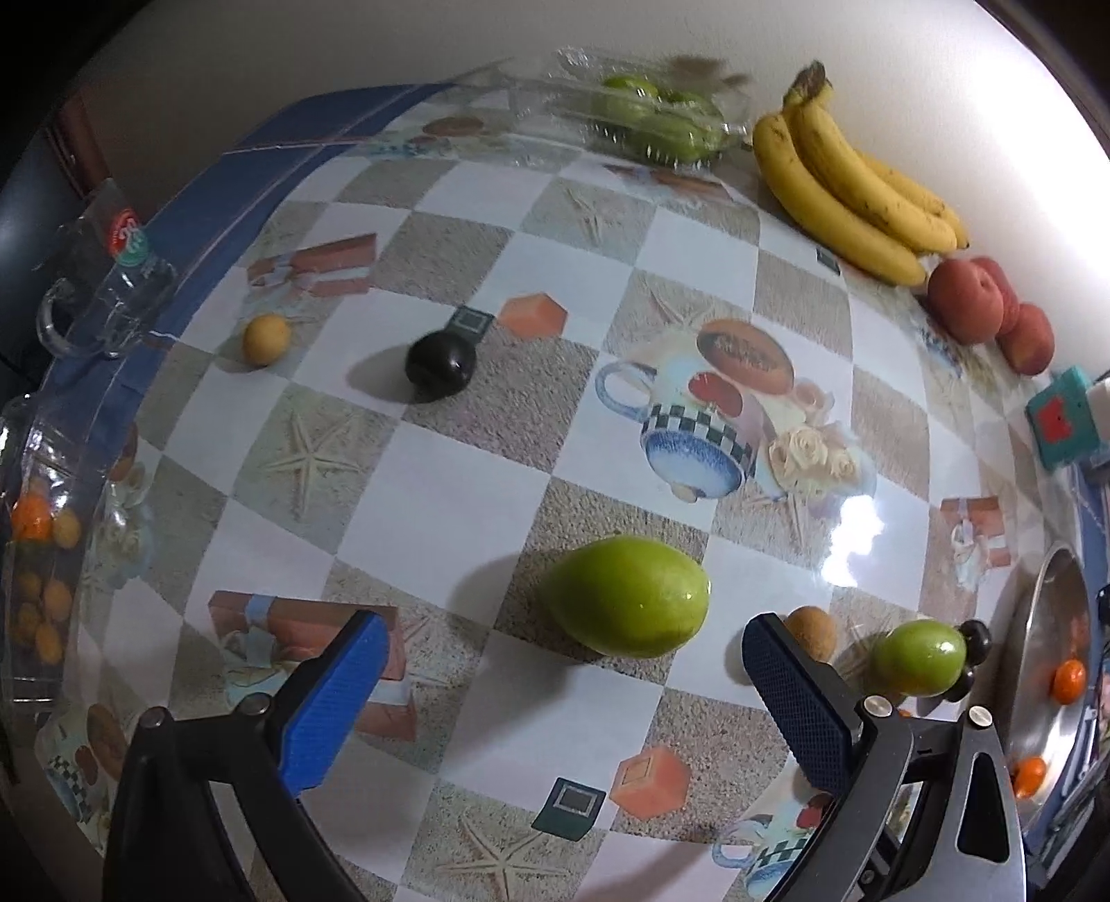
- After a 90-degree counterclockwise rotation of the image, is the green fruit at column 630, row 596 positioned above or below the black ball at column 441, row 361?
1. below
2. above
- 2
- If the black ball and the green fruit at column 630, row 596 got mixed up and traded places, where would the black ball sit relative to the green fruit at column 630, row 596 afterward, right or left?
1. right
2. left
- 1
